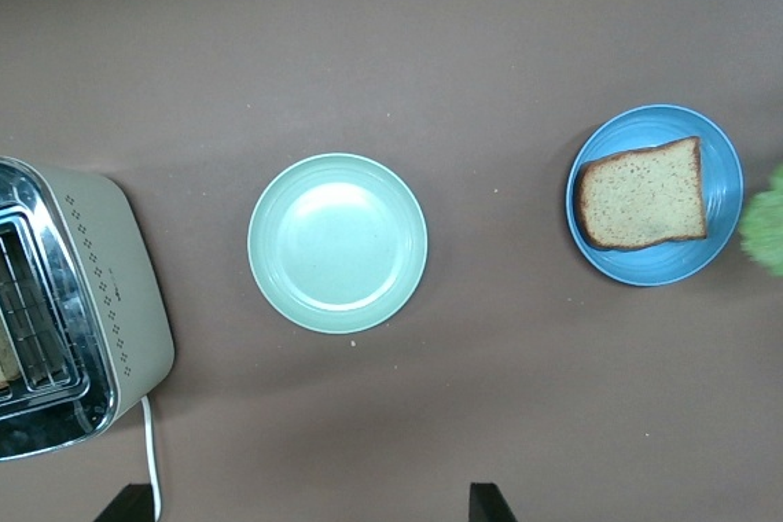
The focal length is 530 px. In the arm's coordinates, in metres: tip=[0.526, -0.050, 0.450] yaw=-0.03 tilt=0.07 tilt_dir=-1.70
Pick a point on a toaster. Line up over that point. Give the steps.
Toaster: at (46, 235)
Going straight down, the gripper lands at: (341, 284)
Error right in the picture ≈ -0.234 m
Error up in the picture ≈ 0.069 m
Picture right, in the arm's axes = (cos(yaw), sin(yaw)) = (cos(-0.03), sin(-0.03)) = (1.000, -0.030)
Picture up, in the arm's axes = (-sin(yaw), cos(yaw)) = (0.030, 1.000)
Move = error right * picture right + error up * picture up = -0.234 * (1.000, -0.030) + 0.069 * (0.030, 1.000) = (-0.232, 0.076) m
Target = tip + move = (0.526, -0.050) + (-0.232, 0.076) = (0.294, 0.026) m
Length of the move = sqrt((-0.232)^2 + 0.076^2) = 0.244 m
Lined up before moving (within 0.02 m)? 0.244 >= 0.02, so no
